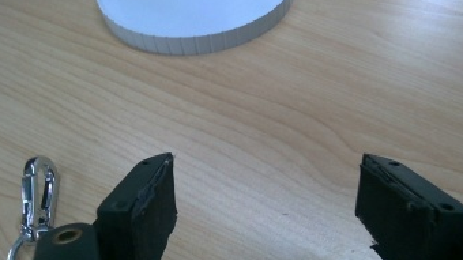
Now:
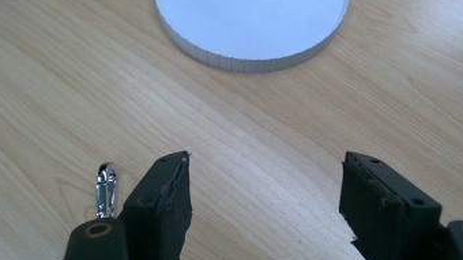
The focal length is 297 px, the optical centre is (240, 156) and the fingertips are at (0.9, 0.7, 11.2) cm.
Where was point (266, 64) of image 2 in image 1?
[218, 39]
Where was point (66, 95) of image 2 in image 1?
[3, 106]
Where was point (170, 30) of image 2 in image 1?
[115, 27]
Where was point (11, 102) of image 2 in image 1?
out of view
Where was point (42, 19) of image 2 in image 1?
out of view
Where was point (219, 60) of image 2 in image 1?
[168, 45]
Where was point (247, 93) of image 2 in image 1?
[202, 72]
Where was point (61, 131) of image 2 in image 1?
out of view
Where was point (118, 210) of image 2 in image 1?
[59, 213]
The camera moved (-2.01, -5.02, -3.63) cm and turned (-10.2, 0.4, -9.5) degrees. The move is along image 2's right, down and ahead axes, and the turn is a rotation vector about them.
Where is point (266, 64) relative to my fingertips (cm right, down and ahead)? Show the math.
In image 1: (218, 39)
Lens distortion: small
With the camera's turn undone = (218, 39) rotated by (10.2, -0.4, 9.5) degrees = (240, -30)
Disparity in y = -30 − 64 = -94 px
Pixels from centre = -30 − 156 = -186 px
Depth = (focal length × move down − pixels from centre × move ahead) / disparity = (297 × (-5.02) − (-186) × (-3.63)) / (-94) = (-1490.94 − 675.18) / (-94) = -2166.12 / (-94) = 23.0 cm
Right of the camera = (x − centre x) × depth / focal length = (266 − 240) × 23.0 / 297 = 2.0 cm
Down from the camera = (y − centre y) × depth / focal length = (64 − 156) × 23.0 / 297 = -7.1 cm
From the fingertips = (right, down, depth) − fingertips = (2.0, -7.1, 23.0) − (0.9, 0.7, 11.2) = (1.1, -7.8, 11.8) cm
Between the fingers? no
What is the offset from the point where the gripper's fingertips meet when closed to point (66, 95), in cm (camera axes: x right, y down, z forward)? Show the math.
In image 1: (3, 106)
Lens distortion: small
With the camera's turn undone = (3, 106) rotated by (10.2, -0.4, 9.5) degrees = (2, 7)
Disparity in y = 7 − 95 = -88 px
Pixels from centre = 7 − 156 = -149 px
Depth = (focal length × move down − pixels from centre × move ahead) / disparity = (297 × (-5.02) − (-149) × (-3.63)) / (-88) = (-1490.94 − 540.87) / (-88) = -2031.81 / (-88) = 23.1 cm
Right of the camera ≈ -13.7 cm
Down from the camera ≈ -4.7 cm
From the fingertips = (right, down, depth) − fingertips = (-13.7, -4.7, 23.1) − (0.9, 0.7, 11.2) = (-14.6, -5.4, 11.9) cm
Between the fingers? no
